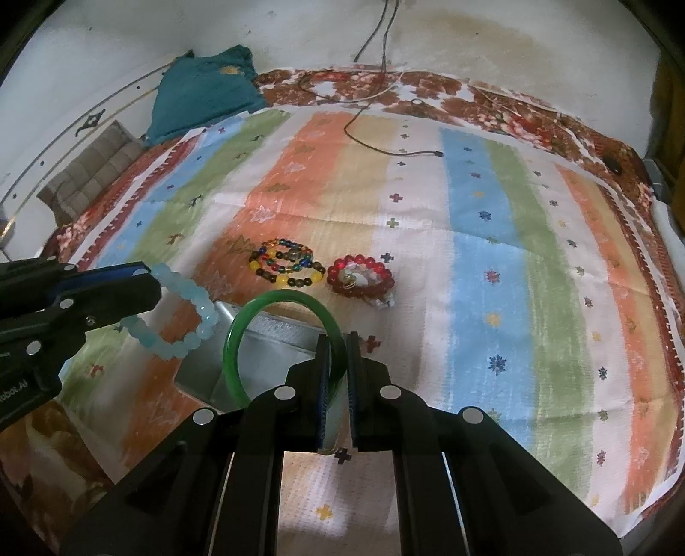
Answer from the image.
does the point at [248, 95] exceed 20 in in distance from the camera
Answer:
Yep
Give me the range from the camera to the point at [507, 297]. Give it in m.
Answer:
0.279 m
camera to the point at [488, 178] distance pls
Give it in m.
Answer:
0.415 m
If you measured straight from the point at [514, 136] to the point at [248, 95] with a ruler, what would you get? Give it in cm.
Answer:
81.1 cm
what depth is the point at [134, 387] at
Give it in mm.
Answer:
216 mm
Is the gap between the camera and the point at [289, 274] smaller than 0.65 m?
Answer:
Yep
